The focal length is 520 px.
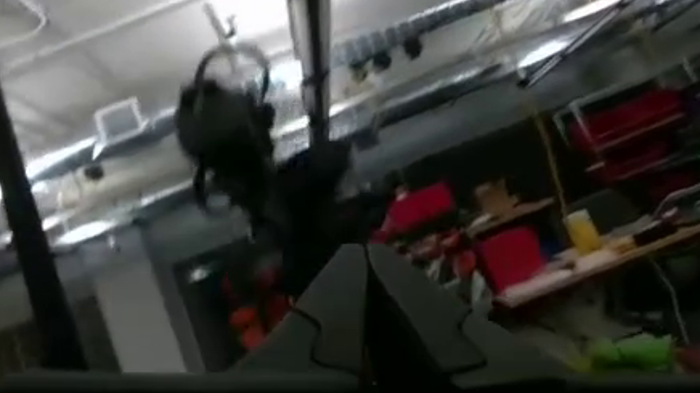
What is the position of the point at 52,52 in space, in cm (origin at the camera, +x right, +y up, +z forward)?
(-179.9, 87.1, 295.4)

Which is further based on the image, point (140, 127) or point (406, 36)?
point (406, 36)

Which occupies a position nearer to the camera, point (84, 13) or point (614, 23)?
point (84, 13)

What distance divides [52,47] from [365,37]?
224.6 cm

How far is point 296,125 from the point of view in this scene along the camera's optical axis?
4.65 metres

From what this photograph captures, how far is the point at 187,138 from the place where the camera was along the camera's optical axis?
0.41 m

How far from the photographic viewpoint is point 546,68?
5.24m

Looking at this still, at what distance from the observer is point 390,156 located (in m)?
4.89

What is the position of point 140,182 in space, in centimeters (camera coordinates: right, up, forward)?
(-196.1, 13.4, 470.3)

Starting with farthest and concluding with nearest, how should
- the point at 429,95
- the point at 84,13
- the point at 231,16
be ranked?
the point at 429,95, the point at 231,16, the point at 84,13

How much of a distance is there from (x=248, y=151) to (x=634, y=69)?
582.4 centimetres

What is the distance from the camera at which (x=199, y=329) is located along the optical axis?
486.2cm

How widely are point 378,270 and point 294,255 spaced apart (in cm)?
34.6

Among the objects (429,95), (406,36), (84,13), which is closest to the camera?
(84,13)

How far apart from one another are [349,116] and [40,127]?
2.59 m

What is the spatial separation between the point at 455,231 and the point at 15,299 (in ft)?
14.44

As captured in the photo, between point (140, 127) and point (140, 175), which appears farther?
point (140, 175)

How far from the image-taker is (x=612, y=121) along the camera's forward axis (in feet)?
15.40

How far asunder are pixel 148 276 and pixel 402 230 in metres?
3.43

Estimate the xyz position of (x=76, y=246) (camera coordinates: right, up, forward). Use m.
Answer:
(-2.651, -0.484, 4.834)

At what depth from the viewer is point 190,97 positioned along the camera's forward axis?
432mm

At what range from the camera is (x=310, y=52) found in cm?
264.5

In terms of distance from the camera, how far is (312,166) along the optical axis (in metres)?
0.43
